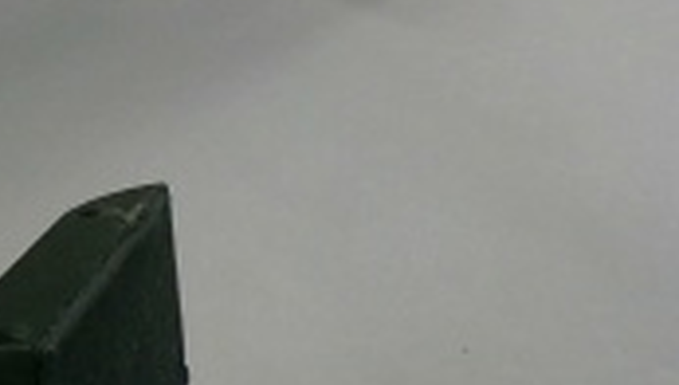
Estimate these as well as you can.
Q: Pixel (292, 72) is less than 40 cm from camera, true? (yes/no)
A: Yes.
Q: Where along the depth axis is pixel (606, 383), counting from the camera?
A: Maybe 16.5 cm.
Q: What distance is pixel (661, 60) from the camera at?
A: 23.1 cm from the camera.
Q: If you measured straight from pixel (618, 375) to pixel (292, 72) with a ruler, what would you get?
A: About 13.3 cm.
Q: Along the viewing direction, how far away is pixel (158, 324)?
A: 9.6 cm, roughly.
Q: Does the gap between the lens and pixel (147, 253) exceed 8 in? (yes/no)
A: No.
